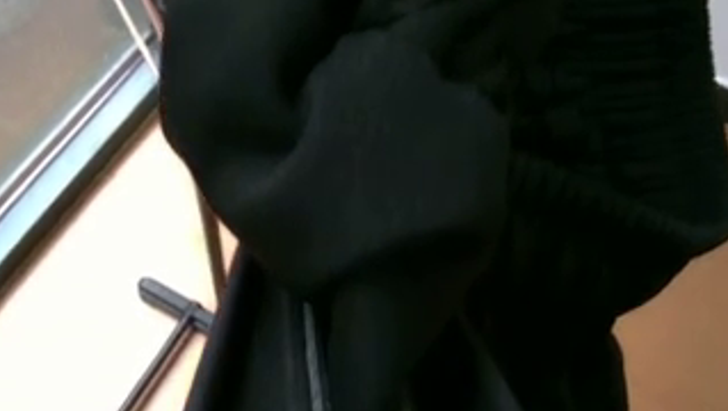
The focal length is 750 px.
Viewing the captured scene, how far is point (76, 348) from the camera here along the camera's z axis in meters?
1.310

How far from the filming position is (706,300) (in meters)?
1.454

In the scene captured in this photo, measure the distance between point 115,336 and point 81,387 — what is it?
0.111 meters

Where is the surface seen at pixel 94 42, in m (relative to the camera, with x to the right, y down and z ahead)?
(-0.526, -0.320, 1.412)

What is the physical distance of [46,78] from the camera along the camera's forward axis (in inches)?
52.18

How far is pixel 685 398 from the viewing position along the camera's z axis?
52.93 inches

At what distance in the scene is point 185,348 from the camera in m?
1.325

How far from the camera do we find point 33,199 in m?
1.402

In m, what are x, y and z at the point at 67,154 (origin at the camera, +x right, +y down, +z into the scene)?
(-0.607, -0.106, 1.464)

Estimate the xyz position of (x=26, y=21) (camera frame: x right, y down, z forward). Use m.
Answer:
(-0.568, -0.311, 1.202)

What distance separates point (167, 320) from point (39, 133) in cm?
44.6

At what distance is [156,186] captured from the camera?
1518 mm

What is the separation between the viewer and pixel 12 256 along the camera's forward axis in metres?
1.349

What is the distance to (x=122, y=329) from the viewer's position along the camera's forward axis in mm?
1337
